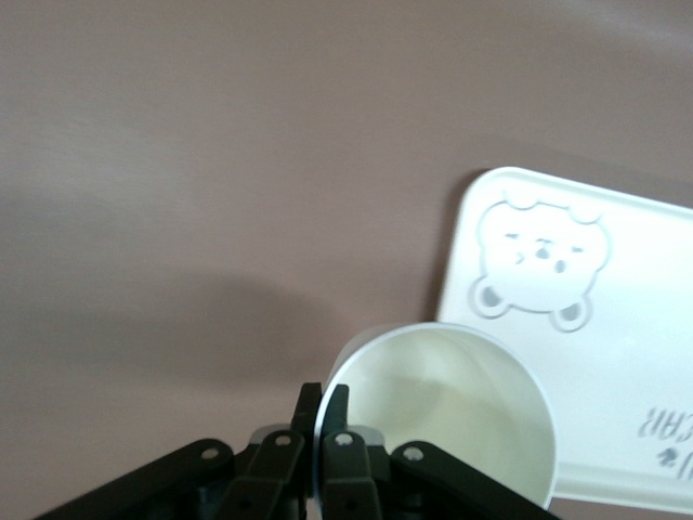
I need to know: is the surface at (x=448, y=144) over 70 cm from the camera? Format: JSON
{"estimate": false}
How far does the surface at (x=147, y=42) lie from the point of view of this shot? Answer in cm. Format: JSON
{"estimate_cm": 25.7}
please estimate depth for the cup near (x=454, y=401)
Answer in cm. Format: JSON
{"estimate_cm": 19.4}
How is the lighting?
Dim, with soft shadows
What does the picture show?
A black gripper holds the rim of a white cup beside a white tray-like object with a bear face on it, on a plain brownish surface.
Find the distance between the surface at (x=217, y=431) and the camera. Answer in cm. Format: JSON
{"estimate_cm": 27.8}
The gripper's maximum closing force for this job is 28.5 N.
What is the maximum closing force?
The maximum closing force is 28.5 N.
